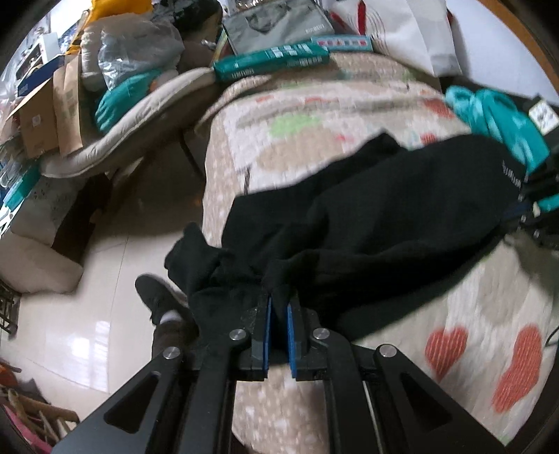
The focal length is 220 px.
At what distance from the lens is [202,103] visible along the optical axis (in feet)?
1.528

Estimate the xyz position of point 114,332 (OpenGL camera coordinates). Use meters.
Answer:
(-0.529, -0.314, -0.487)

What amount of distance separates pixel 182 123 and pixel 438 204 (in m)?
0.583

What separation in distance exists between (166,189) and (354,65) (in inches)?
35.97

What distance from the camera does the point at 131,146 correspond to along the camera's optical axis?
0.445m

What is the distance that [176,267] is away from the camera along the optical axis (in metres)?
0.170

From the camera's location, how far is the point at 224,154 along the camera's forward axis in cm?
32.9

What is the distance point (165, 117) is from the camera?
419mm

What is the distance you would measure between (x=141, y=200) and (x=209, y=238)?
0.851 m

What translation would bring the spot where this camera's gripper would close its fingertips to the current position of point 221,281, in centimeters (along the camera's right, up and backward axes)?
(-4.2, 0.0, -2.4)

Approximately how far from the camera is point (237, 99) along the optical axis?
46.6 cm

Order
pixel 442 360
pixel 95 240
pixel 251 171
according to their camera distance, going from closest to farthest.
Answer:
1. pixel 442 360
2. pixel 251 171
3. pixel 95 240

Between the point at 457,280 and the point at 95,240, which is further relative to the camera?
the point at 95,240

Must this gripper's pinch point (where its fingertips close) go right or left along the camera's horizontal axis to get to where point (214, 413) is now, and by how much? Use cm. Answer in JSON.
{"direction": "left", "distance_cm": 1.7}

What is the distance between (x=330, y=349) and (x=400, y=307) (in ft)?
0.340

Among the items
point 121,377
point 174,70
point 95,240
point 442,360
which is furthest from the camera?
point 95,240

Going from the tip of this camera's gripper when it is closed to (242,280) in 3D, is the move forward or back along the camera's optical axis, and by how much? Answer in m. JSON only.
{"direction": "forward", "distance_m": 0.023}

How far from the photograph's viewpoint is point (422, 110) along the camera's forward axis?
1.100 feet

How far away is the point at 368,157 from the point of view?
22.0 cm

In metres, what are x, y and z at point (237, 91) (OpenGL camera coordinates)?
(-0.107, 0.372, -0.457)

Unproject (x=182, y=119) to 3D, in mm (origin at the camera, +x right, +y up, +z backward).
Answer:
(-252, 304, -462)

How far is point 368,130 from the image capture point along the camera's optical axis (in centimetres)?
30.5

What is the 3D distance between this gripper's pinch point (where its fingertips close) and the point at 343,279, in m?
0.043

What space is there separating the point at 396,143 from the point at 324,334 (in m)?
0.256

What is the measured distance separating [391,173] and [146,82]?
65.8cm

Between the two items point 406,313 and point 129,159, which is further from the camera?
point 129,159
